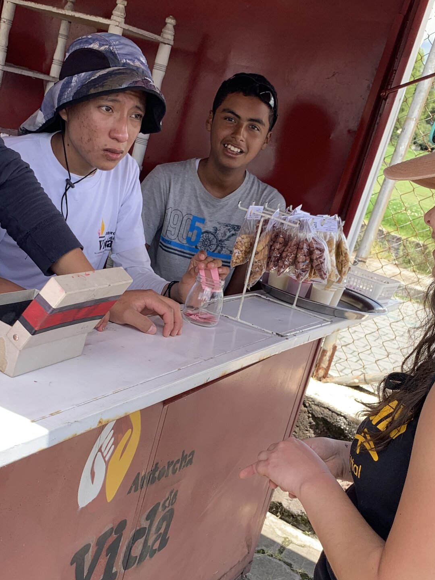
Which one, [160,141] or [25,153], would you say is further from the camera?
[160,141]

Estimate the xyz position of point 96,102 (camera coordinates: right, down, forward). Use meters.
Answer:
(-0.40, -0.61, 2.49)

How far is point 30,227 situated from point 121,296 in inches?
14.7

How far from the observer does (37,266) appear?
237 centimetres

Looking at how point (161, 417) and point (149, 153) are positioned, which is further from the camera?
point (149, 153)

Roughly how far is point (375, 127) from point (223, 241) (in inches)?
38.6

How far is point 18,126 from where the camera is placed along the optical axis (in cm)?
461

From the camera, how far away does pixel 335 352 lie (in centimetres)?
565

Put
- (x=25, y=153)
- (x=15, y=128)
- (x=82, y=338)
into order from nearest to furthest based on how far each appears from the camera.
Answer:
(x=82, y=338) < (x=25, y=153) < (x=15, y=128)

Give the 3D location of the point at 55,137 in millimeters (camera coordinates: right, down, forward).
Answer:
(-567, -528, 2617)

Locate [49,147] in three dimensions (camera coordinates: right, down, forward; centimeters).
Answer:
(-58, -49, 258)

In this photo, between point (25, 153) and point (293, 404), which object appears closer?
point (25, 153)

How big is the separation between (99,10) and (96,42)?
183 cm

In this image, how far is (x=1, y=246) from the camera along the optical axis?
2454 millimetres

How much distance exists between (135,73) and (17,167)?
65 centimetres

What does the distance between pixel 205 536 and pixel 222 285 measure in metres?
1.11

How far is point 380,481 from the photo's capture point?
1306 millimetres

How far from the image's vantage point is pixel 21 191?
203 centimetres

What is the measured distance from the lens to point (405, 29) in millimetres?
3584

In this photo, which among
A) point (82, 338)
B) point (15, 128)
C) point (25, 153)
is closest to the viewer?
point (82, 338)

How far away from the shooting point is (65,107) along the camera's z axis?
100 inches

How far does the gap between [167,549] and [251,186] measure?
1745 millimetres

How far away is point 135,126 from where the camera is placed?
259cm
